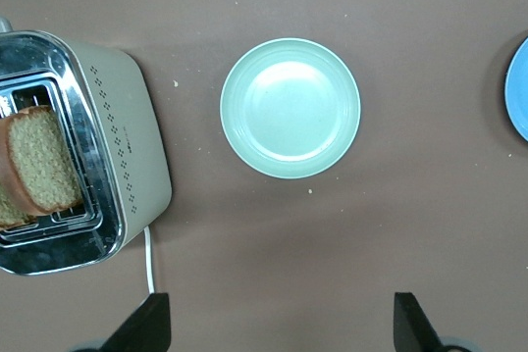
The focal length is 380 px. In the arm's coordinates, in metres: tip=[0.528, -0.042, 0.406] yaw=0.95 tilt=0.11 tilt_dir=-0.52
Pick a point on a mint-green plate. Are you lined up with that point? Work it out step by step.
Mint-green plate: at (290, 94)
Going straight down, the gripper lands at: (297, 146)
Error right in the picture ≈ -0.010 m
Error up in the picture ≈ 0.075 m
Picture right, in the arm's axes = (cos(yaw), sin(yaw)) = (cos(0.95), sin(0.95)) = (0.582, 0.813)
Picture up, in the arm's axes = (-sin(yaw), cos(yaw)) = (-0.813, 0.582)
Move = error right × picture right + error up × picture up = -0.010 × (0.582, 0.813) + 0.075 × (-0.813, 0.582) = (-0.067, 0.036) m
Goal = tip + move = (0.528, -0.042) + (-0.067, 0.036) = (0.461, -0.006) m
Length of the move = √((-0.067)² + 0.036²) = 0.076 m
Lined up (within 0.02 m)? 0.076 ≥ 0.02, so no
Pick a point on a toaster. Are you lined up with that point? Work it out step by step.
Toaster: at (93, 86)
Going straight down, the gripper lands at: (297, 146)
Error right in the picture ≈ -0.210 m
Error up in the picture ≈ 0.092 m
Picture right, in the arm's axes = (cos(yaw), sin(yaw)) = (cos(0.95), sin(0.95)) = (0.582, 0.813)
Picture up, in the arm's axes = (-sin(yaw), cos(yaw)) = (-0.813, 0.582)
Move = error right × picture right + error up × picture up = -0.210 × (0.582, 0.813) + 0.092 × (-0.813, 0.582) = (-0.197, -0.117) m
Goal = tip + move = (0.528, -0.042) + (-0.197, -0.117) = (0.331, -0.159) m
Length of the move = √((-0.197)² + (-0.117)²) = 0.229 m
Lined up (within 0.02 m)? 0.229 ≥ 0.02, so no
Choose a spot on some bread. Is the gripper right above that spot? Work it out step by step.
Bread: at (32, 165)
Going straight down, the gripper lands at: (297, 146)
Error right in the picture ≈ -0.250 m
Error up in the picture ≈ 0.020 m, after correcting for the viewing angle (in raw pixels, the point is below the landing spot)
Picture right, in the arm's axes = (cos(yaw), sin(yaw)) = (cos(0.95), sin(0.95)) = (0.582, 0.813)
Picture up, in the arm's axes = (-sin(yaw), cos(yaw)) = (-0.813, 0.582)
Move = error right × picture right + error up × picture up = -0.250 × (0.582, 0.813) + 0.020 × (-0.813, 0.582) = (-0.162, -0.192) m
Goal = tip + move = (0.528, -0.042) + (-0.162, -0.192) = (0.366, -0.234) m
Length of the move = √((-0.162)² + (-0.192)²) = 0.251 m
Lined up (within 0.02 m)? 0.251 ≥ 0.02, so no
